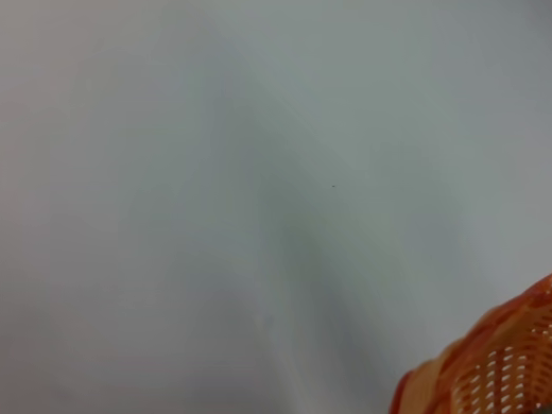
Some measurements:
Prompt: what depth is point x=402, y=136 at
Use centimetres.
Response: The depth is 40.5 cm.

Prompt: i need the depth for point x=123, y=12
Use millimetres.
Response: Its depth is about 348 mm.

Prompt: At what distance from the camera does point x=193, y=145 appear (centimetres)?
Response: Estimated at 34.4 cm.

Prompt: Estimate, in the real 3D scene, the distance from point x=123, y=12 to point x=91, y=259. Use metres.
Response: My estimate is 0.137 m.

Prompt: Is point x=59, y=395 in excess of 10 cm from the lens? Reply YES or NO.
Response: YES.

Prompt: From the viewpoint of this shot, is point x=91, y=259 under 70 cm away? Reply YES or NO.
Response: YES.

